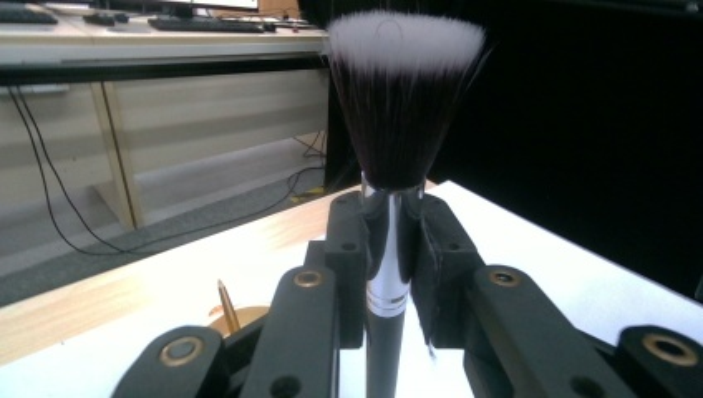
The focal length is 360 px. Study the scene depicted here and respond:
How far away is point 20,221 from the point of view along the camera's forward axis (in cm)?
121.3

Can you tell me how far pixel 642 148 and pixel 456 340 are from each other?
3.423 feet

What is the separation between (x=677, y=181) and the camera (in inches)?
32.77

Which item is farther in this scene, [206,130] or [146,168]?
[206,130]

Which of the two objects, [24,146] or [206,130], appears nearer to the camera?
[24,146]

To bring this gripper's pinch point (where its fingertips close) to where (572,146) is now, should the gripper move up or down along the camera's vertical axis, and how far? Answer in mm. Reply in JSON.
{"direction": "up", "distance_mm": 151}

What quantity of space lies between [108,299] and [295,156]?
1.81m

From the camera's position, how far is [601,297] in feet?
1.49

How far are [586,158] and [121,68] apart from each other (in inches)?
47.02

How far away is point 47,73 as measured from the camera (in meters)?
0.76

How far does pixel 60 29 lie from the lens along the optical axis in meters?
1.07

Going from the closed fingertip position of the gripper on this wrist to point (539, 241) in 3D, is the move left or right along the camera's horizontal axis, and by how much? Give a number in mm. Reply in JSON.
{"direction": "right", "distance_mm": 277}

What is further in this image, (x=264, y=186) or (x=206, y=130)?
(x=264, y=186)

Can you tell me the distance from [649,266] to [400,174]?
44.90 inches

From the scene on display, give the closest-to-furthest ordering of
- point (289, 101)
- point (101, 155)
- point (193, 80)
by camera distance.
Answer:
1. point (101, 155)
2. point (193, 80)
3. point (289, 101)

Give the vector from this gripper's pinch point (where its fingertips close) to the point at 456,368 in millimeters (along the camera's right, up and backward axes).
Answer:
(90, -154, -227)

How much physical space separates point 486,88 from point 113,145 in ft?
4.17

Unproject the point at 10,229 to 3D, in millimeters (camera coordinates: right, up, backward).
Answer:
(-1148, -103, -1203)

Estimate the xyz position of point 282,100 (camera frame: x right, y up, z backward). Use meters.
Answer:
(-0.330, 0.472, -1.718)

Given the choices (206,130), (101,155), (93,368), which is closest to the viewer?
(93,368)

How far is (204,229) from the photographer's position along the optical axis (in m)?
1.56

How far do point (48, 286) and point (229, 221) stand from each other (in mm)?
665

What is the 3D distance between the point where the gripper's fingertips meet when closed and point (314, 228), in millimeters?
434

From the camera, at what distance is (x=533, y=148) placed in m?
1.06

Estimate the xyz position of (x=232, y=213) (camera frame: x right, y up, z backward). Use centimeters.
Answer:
(-55.9, -6.6, -169.0)

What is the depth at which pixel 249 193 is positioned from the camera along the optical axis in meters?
1.86

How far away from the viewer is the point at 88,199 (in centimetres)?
133.9
